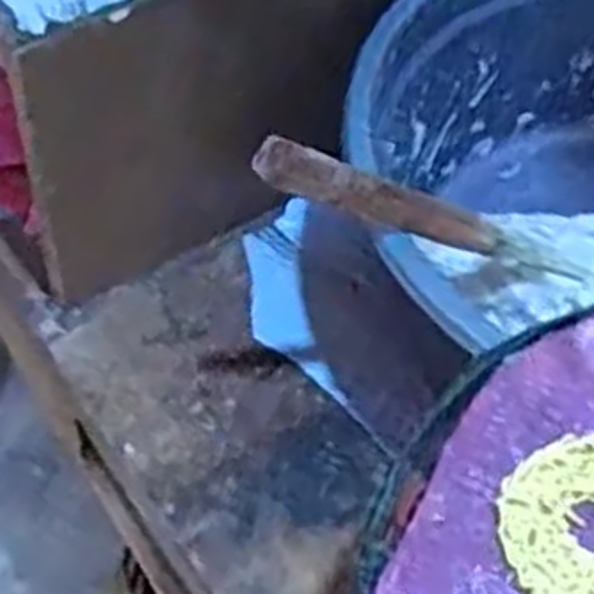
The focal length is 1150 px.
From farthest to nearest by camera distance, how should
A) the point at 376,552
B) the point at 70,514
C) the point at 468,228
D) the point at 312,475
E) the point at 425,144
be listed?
1. the point at 70,514
2. the point at 425,144
3. the point at 312,475
4. the point at 468,228
5. the point at 376,552

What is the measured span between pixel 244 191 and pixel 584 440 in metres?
0.383

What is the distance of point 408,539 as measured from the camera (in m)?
0.468

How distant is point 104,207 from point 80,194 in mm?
19

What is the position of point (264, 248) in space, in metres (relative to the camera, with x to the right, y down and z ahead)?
(-0.024, -0.036, 0.831)

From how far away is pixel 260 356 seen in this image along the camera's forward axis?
78.0cm

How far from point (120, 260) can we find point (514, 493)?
36.7 centimetres

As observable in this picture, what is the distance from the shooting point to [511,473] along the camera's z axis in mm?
487

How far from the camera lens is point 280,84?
0.748m

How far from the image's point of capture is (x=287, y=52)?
2.404 ft

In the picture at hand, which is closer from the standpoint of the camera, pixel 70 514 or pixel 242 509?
pixel 242 509

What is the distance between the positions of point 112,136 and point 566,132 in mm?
402

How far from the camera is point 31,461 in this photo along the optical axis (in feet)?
5.180

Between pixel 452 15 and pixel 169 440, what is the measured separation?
1.103ft

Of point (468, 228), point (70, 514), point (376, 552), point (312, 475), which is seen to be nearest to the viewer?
point (376, 552)

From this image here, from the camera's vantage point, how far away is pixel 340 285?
2.693 feet

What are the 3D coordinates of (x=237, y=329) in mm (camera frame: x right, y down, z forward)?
(-40, 22, 793)

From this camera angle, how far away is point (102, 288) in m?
0.779

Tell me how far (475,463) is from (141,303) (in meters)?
0.369

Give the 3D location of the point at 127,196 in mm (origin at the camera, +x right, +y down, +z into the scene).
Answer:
(-105, -63, 712)

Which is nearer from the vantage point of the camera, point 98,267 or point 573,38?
point 98,267

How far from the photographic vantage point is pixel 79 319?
793mm

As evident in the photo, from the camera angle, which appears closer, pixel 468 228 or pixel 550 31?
pixel 468 228
